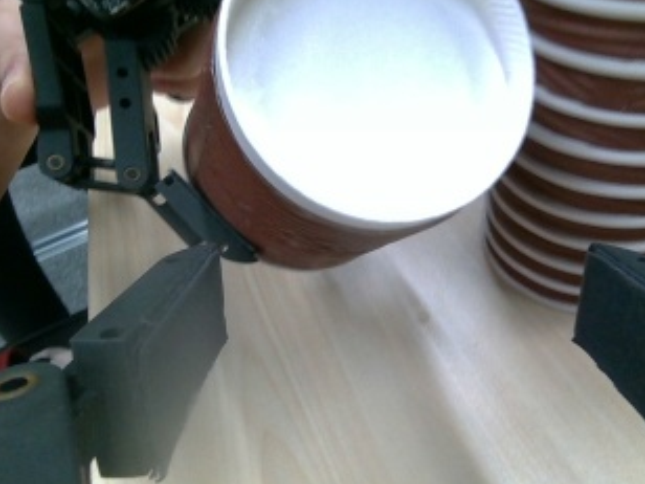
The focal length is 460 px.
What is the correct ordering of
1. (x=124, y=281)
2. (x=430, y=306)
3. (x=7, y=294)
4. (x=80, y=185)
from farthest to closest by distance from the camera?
(x=7, y=294)
(x=124, y=281)
(x=430, y=306)
(x=80, y=185)

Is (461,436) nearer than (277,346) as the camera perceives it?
Yes

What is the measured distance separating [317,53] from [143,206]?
228 mm

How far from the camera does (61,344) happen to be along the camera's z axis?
38.3 cm

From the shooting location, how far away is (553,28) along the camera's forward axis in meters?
0.118

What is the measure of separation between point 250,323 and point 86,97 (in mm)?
117

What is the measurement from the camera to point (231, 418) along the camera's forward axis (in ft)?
0.628

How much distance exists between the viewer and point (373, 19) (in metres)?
0.088

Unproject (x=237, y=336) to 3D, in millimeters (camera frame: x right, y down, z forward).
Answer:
(-39, 44, 218)

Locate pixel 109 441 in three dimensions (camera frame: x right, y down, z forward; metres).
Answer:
(-0.030, 0.029, 0.068)

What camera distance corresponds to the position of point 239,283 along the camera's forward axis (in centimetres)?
23.8

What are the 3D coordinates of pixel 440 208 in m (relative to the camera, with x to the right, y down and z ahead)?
(0.022, -0.006, 0.081)

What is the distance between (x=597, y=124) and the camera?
126 millimetres

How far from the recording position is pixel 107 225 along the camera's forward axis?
0.282 m

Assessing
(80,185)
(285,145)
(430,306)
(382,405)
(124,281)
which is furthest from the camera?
(124,281)

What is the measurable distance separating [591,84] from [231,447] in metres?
0.178

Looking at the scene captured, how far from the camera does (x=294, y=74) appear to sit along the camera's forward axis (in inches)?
3.35

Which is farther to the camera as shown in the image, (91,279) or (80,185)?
(91,279)

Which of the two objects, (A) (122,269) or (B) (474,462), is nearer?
(B) (474,462)

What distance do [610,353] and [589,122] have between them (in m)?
0.075

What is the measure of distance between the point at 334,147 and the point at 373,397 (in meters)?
0.128

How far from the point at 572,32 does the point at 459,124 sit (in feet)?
0.184

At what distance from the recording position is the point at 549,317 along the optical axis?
7.45 inches
